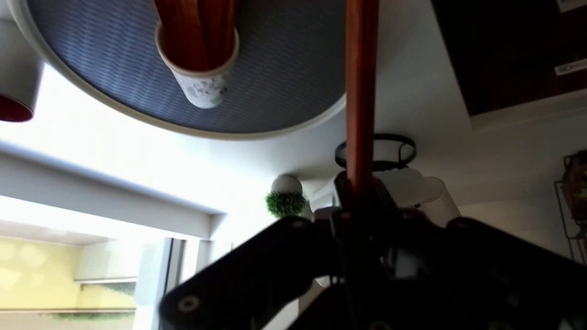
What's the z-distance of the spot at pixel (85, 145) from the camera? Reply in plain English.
Depth: 81.3 centimeters.
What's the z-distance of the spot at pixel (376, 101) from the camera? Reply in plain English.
Depth: 61.2 centimeters.
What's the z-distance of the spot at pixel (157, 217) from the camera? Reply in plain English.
Depth: 122.6 centimeters.
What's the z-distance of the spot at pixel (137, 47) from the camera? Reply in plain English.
Depth: 46.0 centimeters.
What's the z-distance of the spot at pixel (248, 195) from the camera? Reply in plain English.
Depth: 116.0 centimeters.
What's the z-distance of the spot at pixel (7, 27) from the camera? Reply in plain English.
Depth: 43.5 centimeters.
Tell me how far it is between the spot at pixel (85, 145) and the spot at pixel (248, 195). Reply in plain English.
Straight line: 51.3 centimeters.
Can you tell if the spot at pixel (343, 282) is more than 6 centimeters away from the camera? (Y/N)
Y
